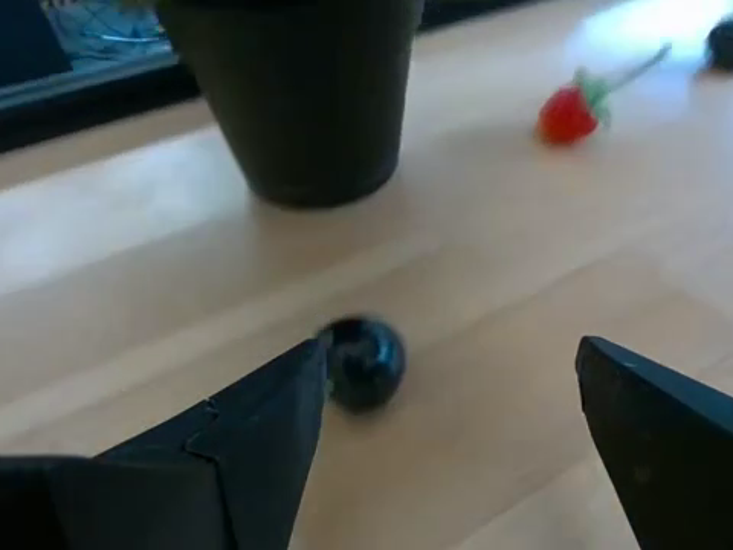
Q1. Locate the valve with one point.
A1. Valve not visible

Q2. Estimate the real-world distance between the surface at (310, 365) and the surface at (208, 93).
A2. About 110 millimetres

Q3. How far is the surface at (461, 382) to the surface at (614, 425)?
A3. About 51 millimetres

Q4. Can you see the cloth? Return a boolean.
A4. False

